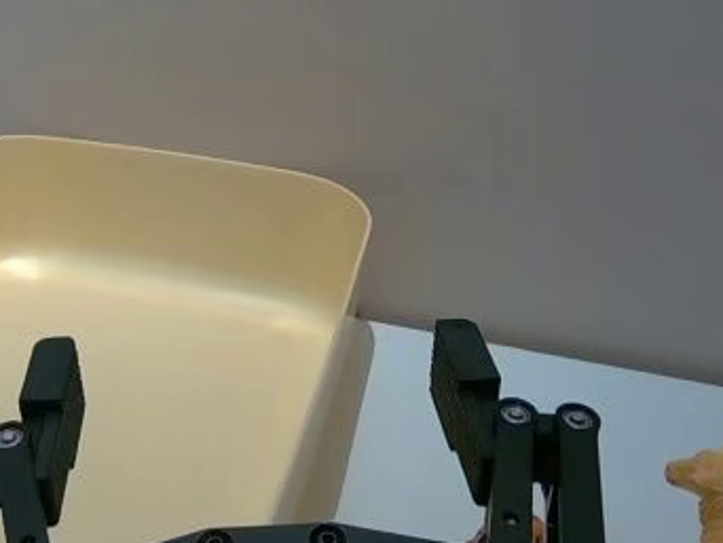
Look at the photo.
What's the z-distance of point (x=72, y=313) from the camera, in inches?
17.3 inches
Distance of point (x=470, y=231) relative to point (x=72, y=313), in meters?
0.215 meters
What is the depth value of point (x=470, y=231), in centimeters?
43.4 centimeters
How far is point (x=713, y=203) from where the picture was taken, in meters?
0.403 meters
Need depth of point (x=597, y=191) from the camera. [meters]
0.410 meters
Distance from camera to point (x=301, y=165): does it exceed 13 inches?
yep
